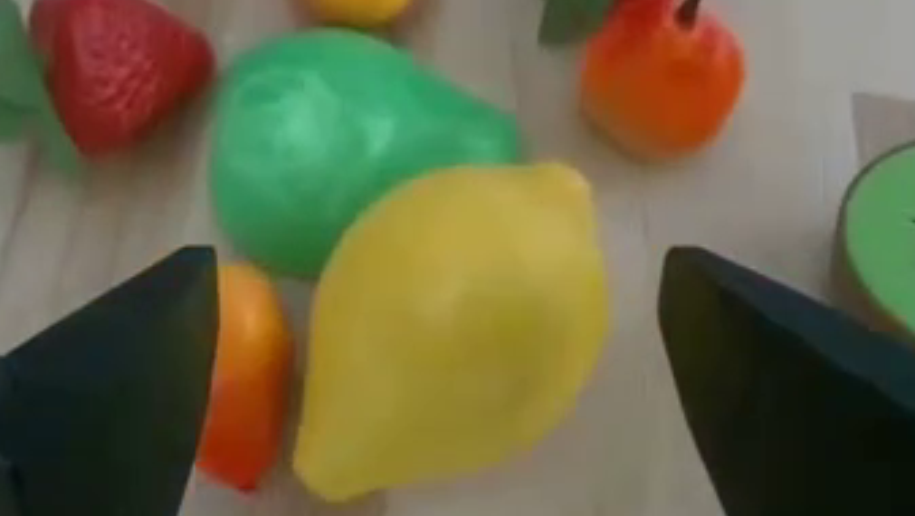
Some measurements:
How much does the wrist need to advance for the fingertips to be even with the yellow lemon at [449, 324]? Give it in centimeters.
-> 1.0 cm
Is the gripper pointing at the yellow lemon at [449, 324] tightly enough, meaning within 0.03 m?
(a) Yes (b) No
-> a
